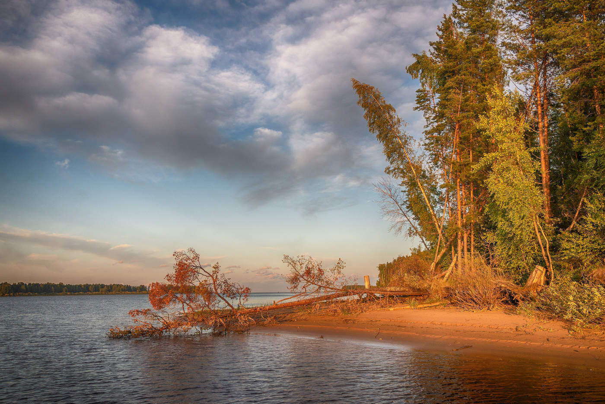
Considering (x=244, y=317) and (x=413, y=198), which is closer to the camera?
(x=244, y=317)

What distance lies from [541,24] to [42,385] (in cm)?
3120

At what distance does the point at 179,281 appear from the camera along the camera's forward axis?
64.8 feet

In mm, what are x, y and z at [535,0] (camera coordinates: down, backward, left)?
(-13081, -23047, -15084)

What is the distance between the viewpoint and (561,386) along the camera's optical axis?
859cm

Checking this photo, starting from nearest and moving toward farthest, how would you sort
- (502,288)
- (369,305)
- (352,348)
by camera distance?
(352,348) < (502,288) < (369,305)

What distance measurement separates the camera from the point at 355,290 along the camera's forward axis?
2253 centimetres

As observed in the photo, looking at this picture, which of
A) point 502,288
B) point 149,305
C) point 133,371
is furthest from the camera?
point 149,305

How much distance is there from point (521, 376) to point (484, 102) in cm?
2095

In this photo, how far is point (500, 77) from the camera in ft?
86.9

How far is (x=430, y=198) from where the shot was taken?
29.2 meters

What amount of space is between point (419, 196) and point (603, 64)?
13873 mm

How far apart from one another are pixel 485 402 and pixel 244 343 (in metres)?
12.1

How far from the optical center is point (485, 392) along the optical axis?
8383 millimetres

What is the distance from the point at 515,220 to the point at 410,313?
823 cm

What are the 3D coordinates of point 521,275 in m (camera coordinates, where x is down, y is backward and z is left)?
(4.78, -23.25, -14.34)

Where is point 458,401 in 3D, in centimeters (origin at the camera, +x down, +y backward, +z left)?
(443, -791, -347)

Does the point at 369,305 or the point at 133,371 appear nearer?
the point at 133,371

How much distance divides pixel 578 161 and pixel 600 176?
136 inches

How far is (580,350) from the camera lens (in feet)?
38.7

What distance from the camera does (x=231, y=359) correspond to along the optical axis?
1362 centimetres

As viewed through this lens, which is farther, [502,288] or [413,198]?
[413,198]

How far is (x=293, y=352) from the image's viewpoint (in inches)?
568
